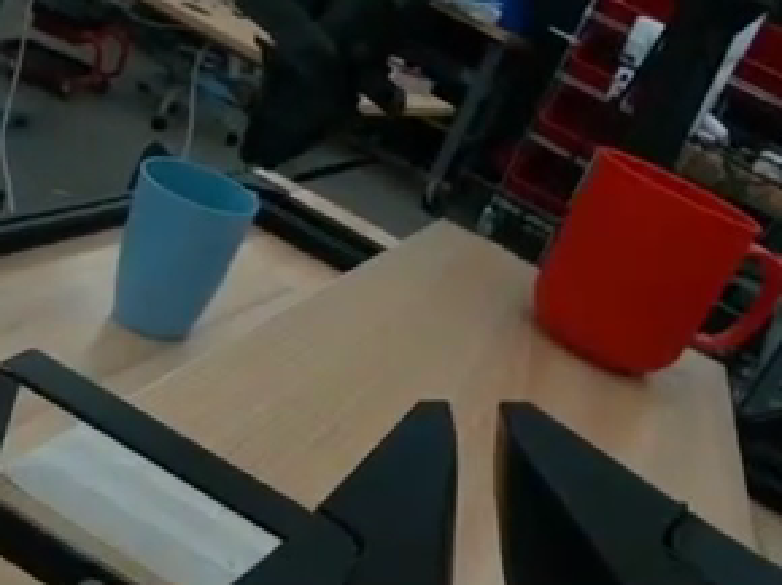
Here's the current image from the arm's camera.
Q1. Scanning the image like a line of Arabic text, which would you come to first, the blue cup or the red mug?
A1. The red mug

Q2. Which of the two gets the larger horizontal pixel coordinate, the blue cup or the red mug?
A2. The red mug

